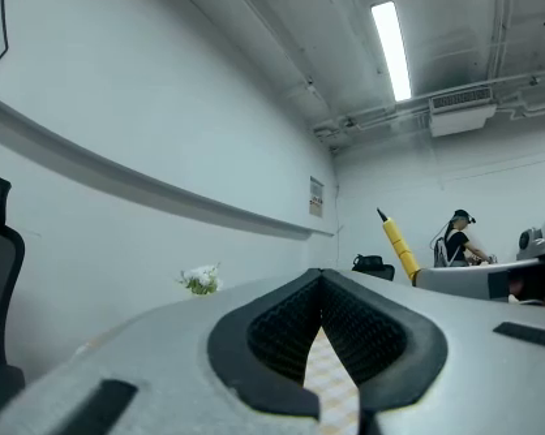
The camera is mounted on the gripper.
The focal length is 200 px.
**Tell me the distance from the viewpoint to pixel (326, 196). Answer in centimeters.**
300.8

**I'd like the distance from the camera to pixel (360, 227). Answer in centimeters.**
292.2

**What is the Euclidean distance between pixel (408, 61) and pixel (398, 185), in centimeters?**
183.1

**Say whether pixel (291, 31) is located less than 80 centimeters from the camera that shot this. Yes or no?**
no

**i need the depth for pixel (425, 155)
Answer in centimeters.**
235.5

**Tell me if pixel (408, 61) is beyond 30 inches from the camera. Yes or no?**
yes

